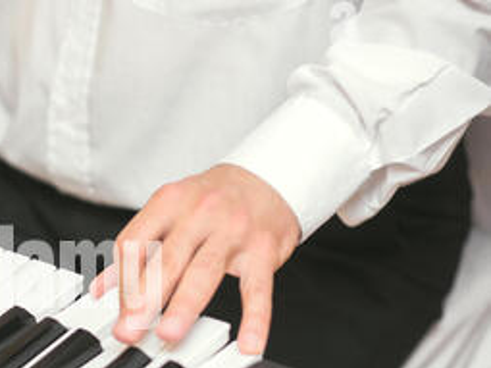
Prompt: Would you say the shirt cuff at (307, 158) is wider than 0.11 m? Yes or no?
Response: no

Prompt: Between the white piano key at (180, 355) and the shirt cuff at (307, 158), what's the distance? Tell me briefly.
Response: My estimate is 0.23 m.

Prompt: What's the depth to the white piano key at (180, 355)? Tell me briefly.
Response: That's 1.14 m.

